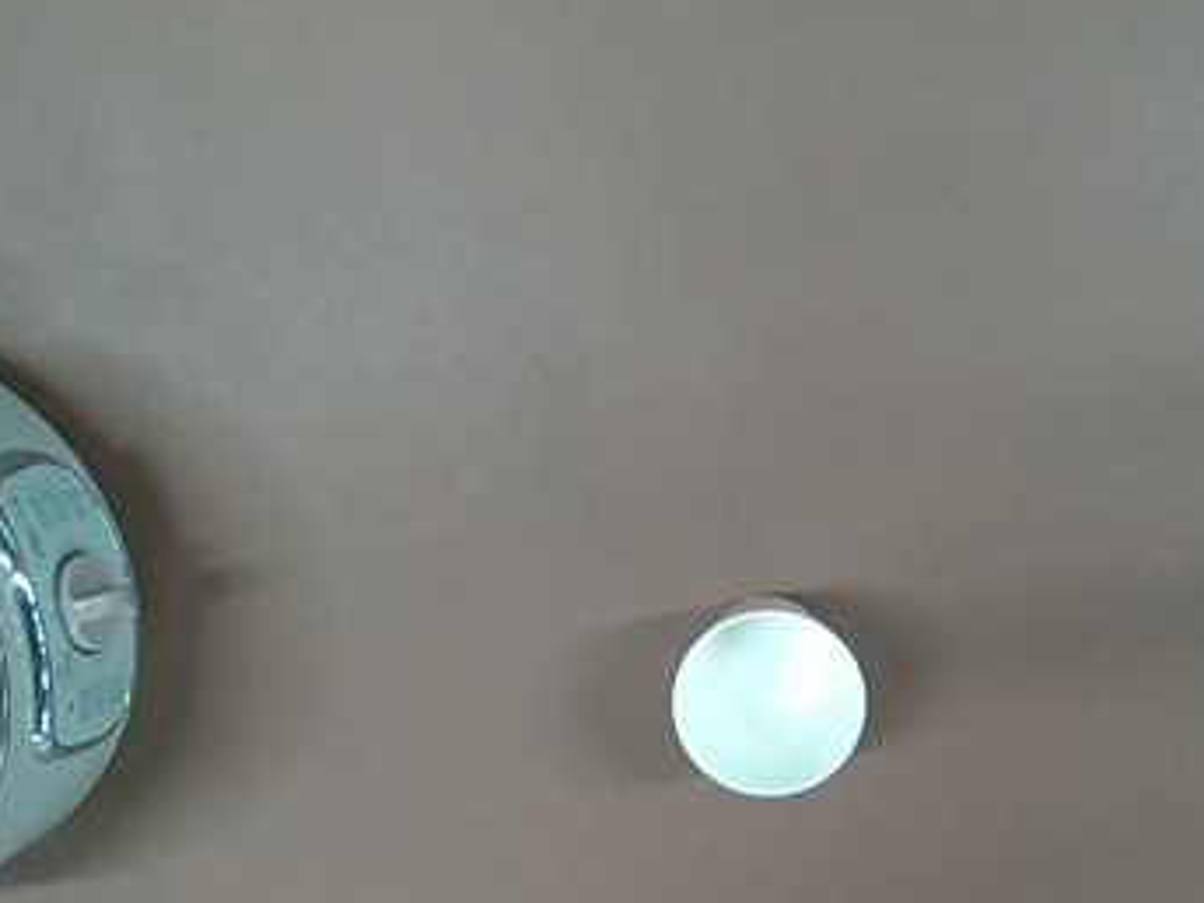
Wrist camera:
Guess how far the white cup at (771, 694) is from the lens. Somewhere near 55.0 cm.
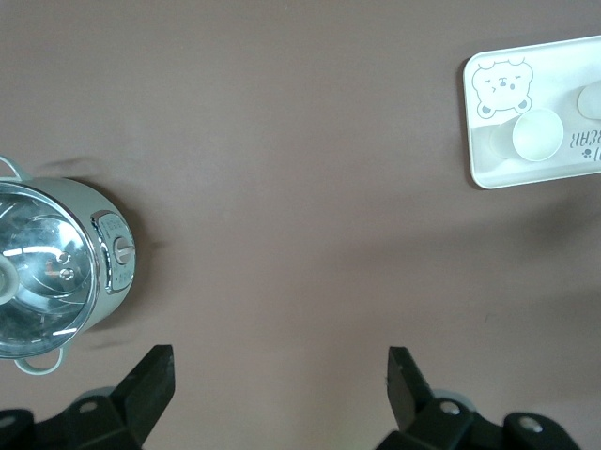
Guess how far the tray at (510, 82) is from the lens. Somewhere near 59.7 cm.
